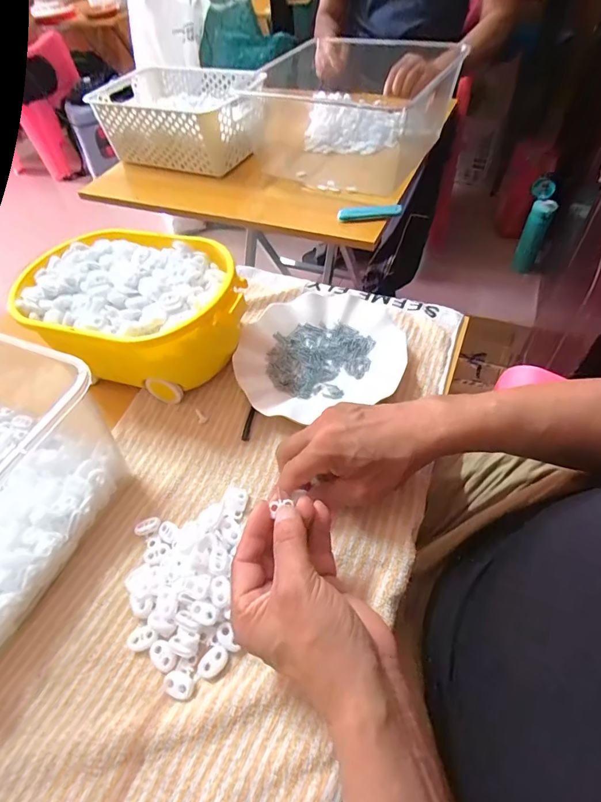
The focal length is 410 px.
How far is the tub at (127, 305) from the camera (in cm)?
45.2
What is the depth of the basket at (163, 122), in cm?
80.1
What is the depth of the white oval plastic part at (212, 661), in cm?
29.4
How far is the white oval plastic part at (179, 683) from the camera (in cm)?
28.8
